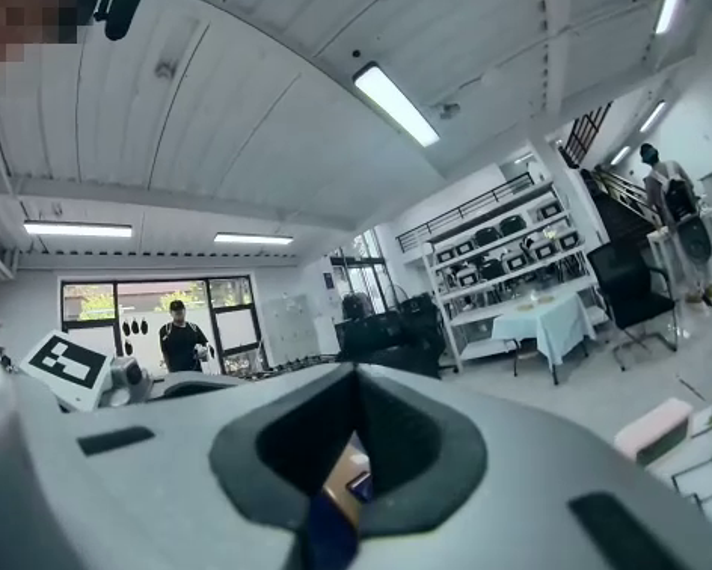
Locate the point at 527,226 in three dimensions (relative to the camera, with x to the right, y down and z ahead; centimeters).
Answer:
(204.3, -64.2, 227.3)

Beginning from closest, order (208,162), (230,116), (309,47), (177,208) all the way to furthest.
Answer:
1. (309,47)
2. (230,116)
3. (208,162)
4. (177,208)

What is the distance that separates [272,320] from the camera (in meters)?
4.238

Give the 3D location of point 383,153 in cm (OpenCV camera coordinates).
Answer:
(33.4, -156.9, 243.0)

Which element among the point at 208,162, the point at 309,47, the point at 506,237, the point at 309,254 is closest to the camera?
the point at 309,47

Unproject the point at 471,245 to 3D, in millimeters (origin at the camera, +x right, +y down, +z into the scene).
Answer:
(1508, -496, 2748)

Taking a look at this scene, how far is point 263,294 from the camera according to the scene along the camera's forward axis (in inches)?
166.70

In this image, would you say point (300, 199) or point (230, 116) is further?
point (300, 199)

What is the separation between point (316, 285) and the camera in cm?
488.4

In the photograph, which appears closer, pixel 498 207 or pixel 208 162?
pixel 208 162

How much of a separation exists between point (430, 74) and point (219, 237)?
114.94 inches

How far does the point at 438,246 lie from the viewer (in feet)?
10.979

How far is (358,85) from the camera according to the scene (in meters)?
1.137

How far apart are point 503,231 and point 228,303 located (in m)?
4.695

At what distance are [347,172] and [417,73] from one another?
1436mm

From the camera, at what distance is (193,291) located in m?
3.737

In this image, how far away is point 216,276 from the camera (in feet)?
13.137

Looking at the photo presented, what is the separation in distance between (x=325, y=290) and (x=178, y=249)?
2.935 m

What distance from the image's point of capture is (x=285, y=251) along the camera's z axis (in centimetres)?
438.4

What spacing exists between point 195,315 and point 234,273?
3.547 feet

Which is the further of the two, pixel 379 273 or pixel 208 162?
pixel 379 273

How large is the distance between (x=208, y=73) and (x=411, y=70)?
156.2cm

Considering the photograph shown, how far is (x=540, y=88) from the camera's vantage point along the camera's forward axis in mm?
1650
